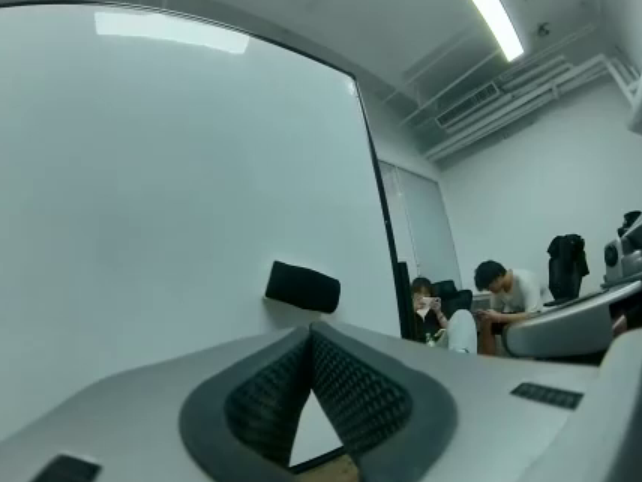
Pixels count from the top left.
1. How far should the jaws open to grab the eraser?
2.2 inches
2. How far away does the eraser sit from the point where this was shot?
11.7 inches
